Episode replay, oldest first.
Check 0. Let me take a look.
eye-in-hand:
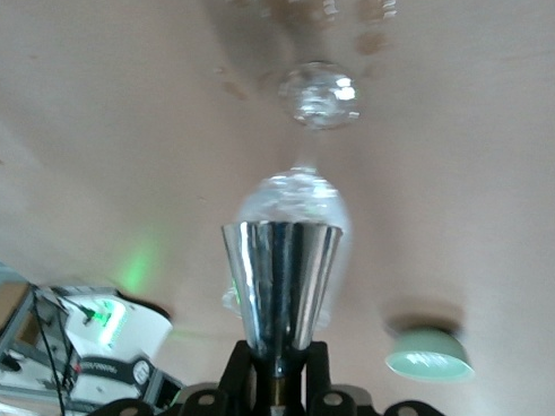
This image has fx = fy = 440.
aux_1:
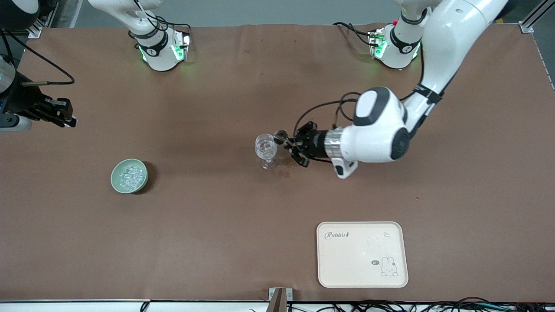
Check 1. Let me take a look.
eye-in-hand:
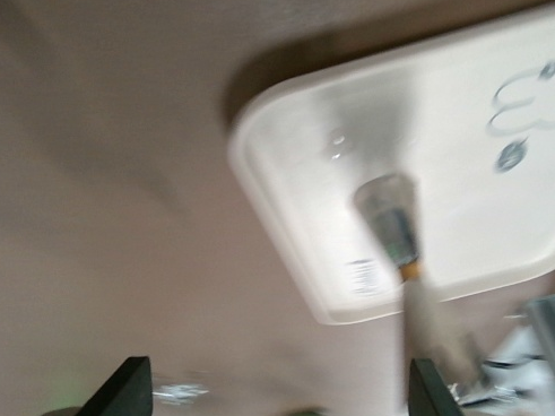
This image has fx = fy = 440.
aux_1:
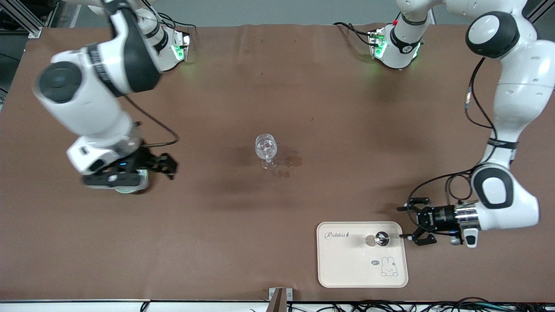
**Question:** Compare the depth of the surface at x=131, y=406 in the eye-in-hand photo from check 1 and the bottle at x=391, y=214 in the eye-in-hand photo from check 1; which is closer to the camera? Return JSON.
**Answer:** {"value": "surface at x=131, y=406 in the eye-in-hand photo from check 1"}

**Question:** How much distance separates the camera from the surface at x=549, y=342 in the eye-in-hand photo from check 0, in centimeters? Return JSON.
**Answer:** {"value_cm": 66}

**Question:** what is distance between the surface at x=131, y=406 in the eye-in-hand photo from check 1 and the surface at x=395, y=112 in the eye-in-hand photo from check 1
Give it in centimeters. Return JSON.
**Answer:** {"value_cm": 15}

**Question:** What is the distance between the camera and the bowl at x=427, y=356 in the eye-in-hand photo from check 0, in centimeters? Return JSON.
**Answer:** {"value_cm": 66}

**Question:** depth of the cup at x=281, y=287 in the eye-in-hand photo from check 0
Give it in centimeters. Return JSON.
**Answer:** {"value_cm": 14}

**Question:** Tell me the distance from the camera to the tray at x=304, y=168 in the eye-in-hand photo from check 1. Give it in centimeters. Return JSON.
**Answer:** {"value_cm": 22}

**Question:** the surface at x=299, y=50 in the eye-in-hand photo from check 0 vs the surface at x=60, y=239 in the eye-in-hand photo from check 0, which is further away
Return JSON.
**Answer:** {"value": "surface at x=60, y=239 in the eye-in-hand photo from check 0"}

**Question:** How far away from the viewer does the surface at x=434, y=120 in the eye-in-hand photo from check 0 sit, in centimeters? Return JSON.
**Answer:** {"value_cm": 37}

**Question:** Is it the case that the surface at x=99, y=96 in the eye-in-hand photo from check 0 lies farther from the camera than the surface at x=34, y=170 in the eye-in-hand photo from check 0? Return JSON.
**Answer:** {"value": false}

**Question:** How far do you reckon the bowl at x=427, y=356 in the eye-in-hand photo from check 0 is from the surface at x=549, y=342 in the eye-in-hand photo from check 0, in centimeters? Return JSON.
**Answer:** {"value_cm": 20}

